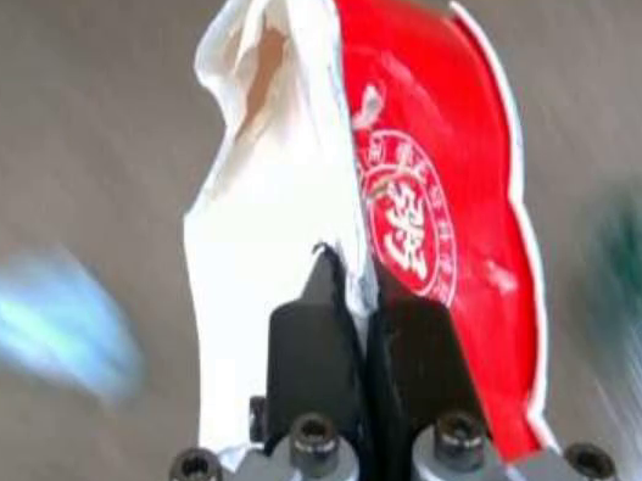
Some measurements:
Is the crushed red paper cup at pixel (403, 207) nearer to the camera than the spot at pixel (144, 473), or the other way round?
crushed red paper cup at pixel (403, 207)
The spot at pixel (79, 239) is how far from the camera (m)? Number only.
0.413
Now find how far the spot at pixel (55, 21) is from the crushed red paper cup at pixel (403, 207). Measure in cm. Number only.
50.1
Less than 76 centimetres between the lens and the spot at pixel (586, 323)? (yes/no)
Yes.
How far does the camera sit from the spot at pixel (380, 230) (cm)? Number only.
14.8
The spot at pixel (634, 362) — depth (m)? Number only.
0.321
